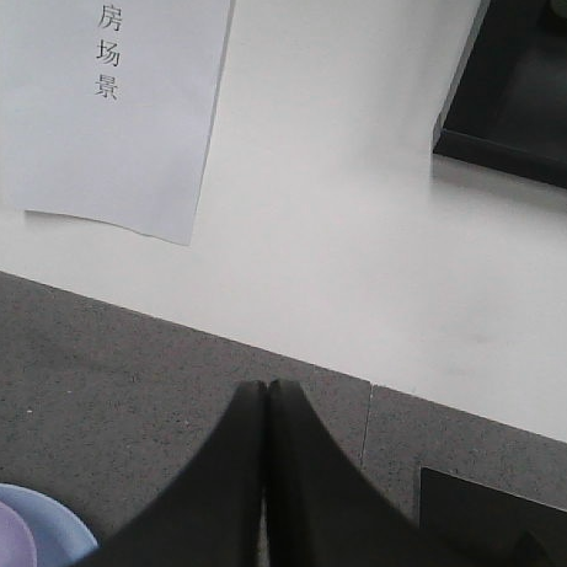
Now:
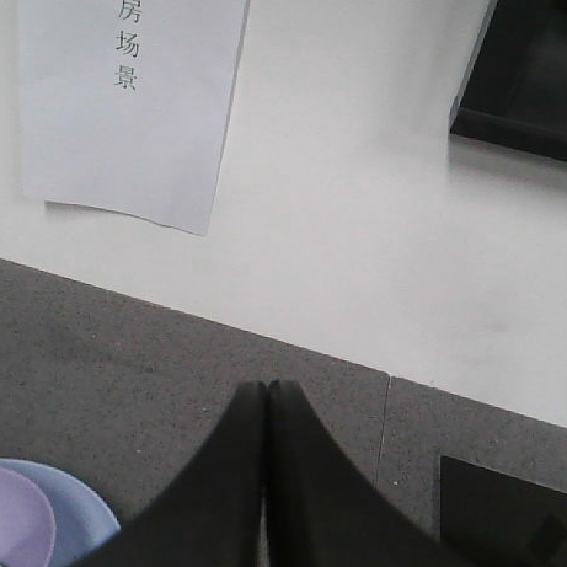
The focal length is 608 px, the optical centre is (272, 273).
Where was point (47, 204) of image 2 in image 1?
[27, 213]
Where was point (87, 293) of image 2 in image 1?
[69, 301]
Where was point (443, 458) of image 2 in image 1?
[423, 469]
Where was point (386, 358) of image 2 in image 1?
[369, 367]
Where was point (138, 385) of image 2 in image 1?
[120, 398]
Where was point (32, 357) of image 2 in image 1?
[12, 370]
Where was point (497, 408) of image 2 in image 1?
[477, 417]
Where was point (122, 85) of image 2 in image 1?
[103, 94]
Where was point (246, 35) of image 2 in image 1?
[228, 47]
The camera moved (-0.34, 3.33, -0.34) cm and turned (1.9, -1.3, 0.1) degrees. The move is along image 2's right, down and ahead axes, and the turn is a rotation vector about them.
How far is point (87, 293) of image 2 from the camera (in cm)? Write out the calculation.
In image 1: (69, 301)
Lens distortion: small
With the camera's turn undone = (69, 301) rotated by (-1.9, 1.3, -0.1) degrees = (84, 321)
Disparity in y = 321 − 293 = 28 px
Pixels from centre = 321 − 273 = 48 px
Depth = (focal length × move down − pixels from centre × move ahead) ÷ disparity = (608 × 3.33 − 48 × (-0.34)) ÷ 28 = (2024.64 − (-16.32)) ÷ 28 = 2040.96 ÷ 28 = 72.9 cm
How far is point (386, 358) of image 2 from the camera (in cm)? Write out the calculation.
In image 1: (369, 367)
Lens distortion: small
With the camera's turn undone = (369, 367) rotated by (-1.9, 1.3, -0.1) degrees = (384, 388)
Disparity in y = 388 − 358 = 30 px
Pixels from centre = 388 − 273 = 115 px
Depth = (focal length × move down − pixels from centre × move ahead) ÷ disparity = (608 × 3.33 − 115 × (-0.34)) ÷ 30 = (2024.64 − (-39.1)) ÷ 30 = 2063.74 ÷ 30 = 68.8 cm
